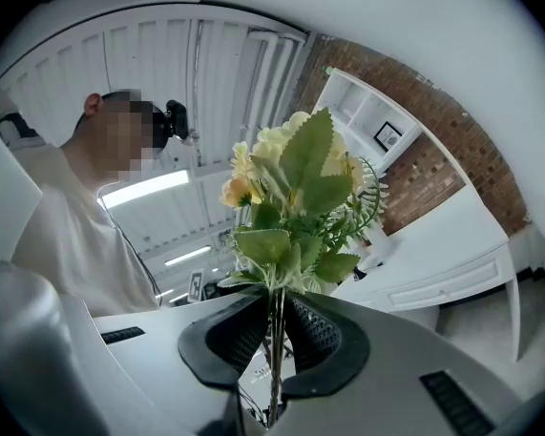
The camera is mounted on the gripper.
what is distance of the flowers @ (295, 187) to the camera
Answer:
roughly 10.9 cm
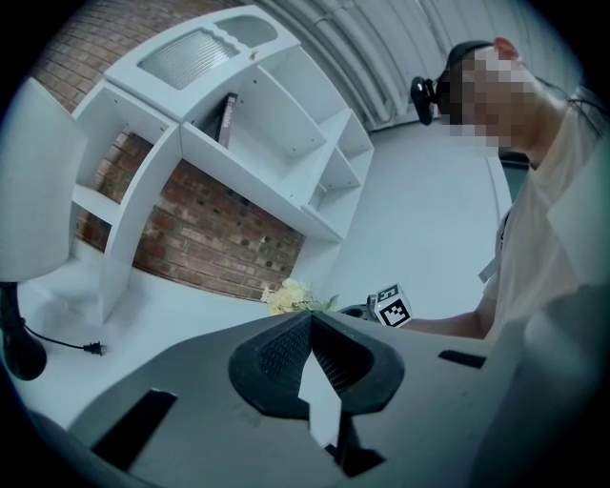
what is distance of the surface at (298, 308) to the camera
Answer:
roughly 29.4 cm
